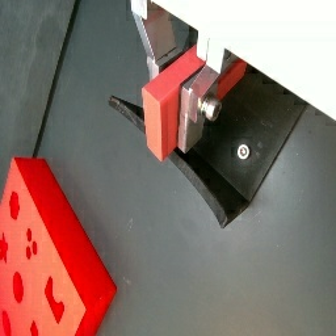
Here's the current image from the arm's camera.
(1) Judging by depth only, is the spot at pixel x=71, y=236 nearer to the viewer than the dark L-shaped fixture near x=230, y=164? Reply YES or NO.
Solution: NO
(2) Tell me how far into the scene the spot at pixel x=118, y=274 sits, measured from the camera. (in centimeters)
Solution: The spot at pixel x=118, y=274 sits about 27.1 centimeters away.
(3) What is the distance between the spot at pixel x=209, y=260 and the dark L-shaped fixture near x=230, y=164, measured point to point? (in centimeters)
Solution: 7.5 centimeters
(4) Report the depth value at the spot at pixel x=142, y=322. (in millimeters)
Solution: Depth: 250 millimeters.
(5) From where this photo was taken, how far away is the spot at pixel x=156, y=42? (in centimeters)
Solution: Looks like 12.4 centimeters.
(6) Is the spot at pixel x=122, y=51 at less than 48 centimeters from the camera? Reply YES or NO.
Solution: YES
